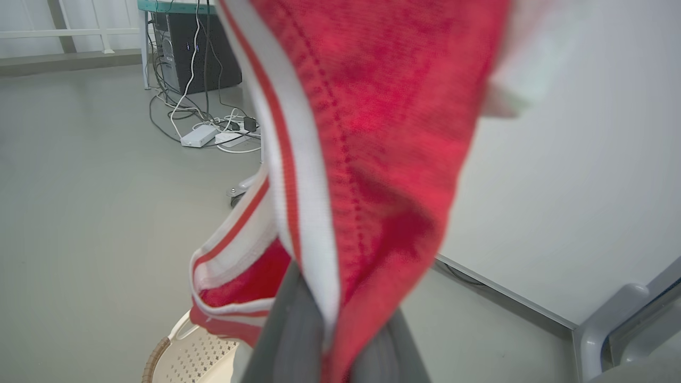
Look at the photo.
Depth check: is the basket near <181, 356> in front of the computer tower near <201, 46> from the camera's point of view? yes
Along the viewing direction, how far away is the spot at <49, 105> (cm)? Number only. 127.6
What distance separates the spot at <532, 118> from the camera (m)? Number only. 0.455
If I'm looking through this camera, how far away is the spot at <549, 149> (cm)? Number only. 45.9
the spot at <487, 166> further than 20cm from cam yes
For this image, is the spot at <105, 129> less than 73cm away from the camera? no
